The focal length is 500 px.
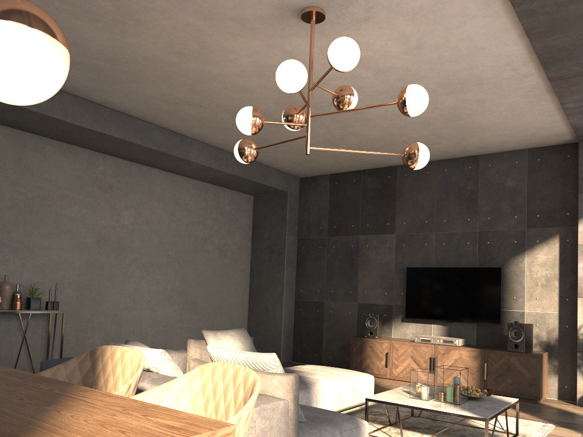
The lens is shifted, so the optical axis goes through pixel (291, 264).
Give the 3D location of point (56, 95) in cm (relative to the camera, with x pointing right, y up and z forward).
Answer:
(-234, 169, 502)

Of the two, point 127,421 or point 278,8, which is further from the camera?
point 278,8

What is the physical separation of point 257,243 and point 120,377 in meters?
6.35

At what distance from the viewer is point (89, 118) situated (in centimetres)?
530

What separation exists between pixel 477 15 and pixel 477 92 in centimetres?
135

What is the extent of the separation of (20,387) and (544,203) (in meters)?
6.14

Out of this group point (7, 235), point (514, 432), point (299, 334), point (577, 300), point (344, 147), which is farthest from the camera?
point (299, 334)

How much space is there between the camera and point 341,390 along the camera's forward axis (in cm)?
450

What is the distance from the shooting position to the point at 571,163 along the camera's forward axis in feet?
19.7

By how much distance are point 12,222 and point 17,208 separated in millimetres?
160

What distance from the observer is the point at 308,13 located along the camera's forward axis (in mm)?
3450

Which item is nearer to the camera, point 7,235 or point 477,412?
point 477,412

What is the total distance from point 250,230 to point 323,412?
566 centimetres

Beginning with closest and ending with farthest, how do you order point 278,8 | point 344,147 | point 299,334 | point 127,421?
point 127,421
point 278,8
point 344,147
point 299,334

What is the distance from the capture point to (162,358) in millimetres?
3026

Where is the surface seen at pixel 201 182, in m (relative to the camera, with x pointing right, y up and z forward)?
(-1.36, 1.24, 7.61)

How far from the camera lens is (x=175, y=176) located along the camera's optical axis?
23.6ft

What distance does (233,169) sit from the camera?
23.2 feet

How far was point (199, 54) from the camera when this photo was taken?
13.7 feet

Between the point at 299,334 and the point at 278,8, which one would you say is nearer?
the point at 278,8

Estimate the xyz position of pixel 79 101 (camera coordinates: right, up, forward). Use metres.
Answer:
(-2.20, 1.69, 5.22)

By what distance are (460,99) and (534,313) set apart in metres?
2.85

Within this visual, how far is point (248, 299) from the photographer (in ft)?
27.7
